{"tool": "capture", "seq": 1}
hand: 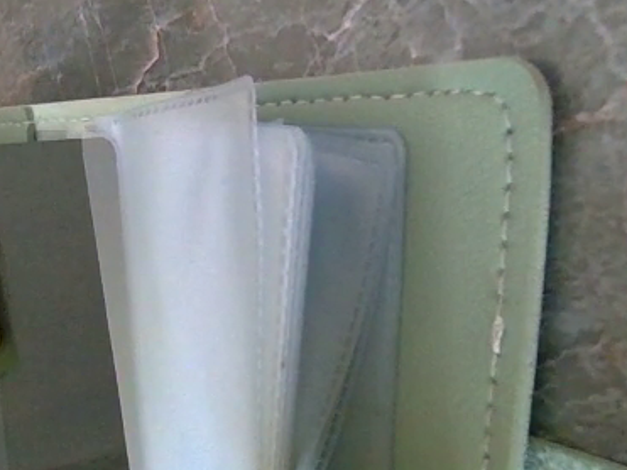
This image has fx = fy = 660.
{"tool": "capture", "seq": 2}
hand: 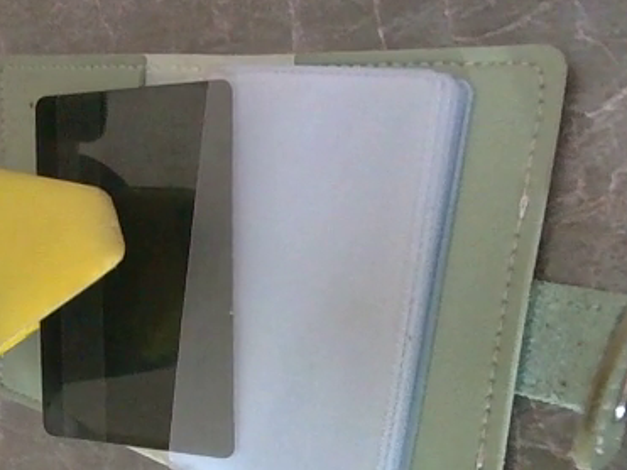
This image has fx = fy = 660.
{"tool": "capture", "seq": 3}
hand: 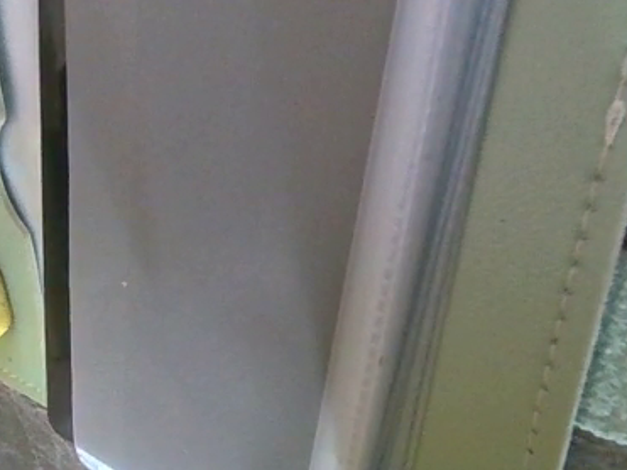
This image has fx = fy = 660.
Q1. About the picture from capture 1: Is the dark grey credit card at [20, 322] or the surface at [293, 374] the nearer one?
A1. the surface at [293, 374]

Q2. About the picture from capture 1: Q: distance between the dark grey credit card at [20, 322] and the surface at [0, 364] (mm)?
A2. 11 mm

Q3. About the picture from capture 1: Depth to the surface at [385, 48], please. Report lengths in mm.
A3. 82 mm

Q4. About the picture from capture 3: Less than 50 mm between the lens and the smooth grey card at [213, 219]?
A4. no

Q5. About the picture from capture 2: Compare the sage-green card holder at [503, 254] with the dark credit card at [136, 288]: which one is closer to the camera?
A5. the sage-green card holder

